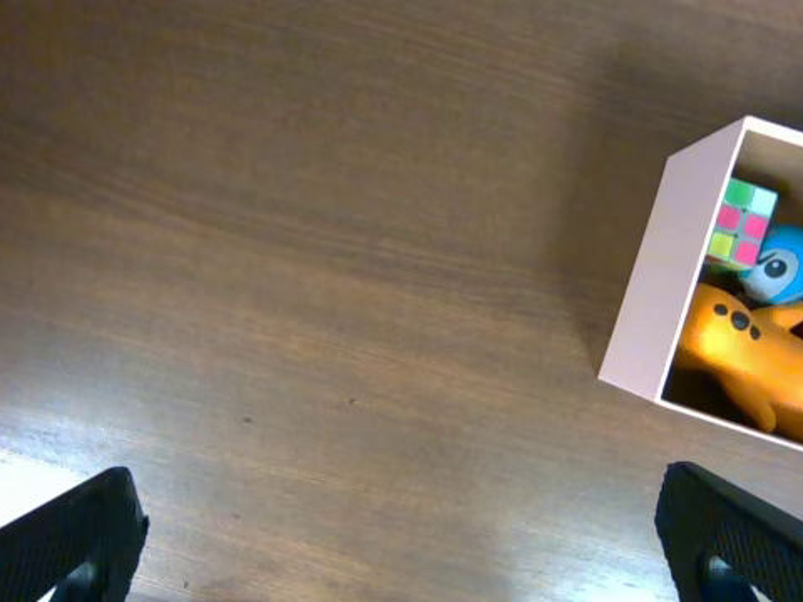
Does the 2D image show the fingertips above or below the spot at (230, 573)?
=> In the 2D image, the fingertips are above the spot at (230, 573).
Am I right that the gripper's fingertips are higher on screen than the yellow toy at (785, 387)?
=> No.
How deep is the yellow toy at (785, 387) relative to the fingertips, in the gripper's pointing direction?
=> Still 23.3 centimetres.
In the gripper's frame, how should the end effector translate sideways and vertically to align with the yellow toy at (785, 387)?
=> It's 25.7 centimetres right and 14.1 centimetres down.
